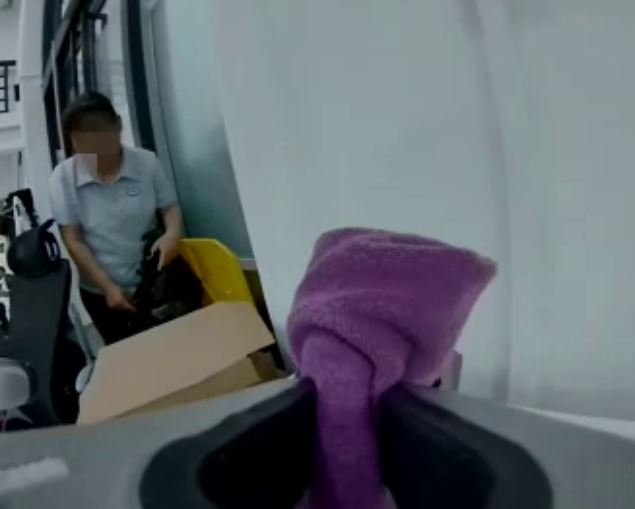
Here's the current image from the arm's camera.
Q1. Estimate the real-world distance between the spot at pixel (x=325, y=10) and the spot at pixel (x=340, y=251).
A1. 34.6 centimetres

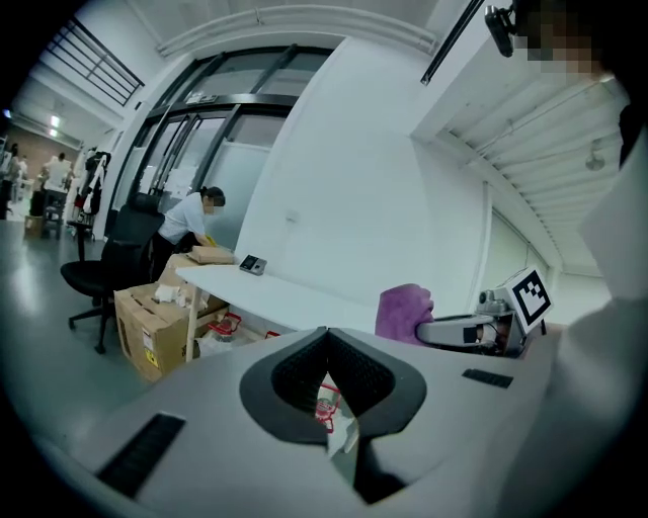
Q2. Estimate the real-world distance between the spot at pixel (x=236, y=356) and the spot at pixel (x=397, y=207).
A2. 137.8 centimetres

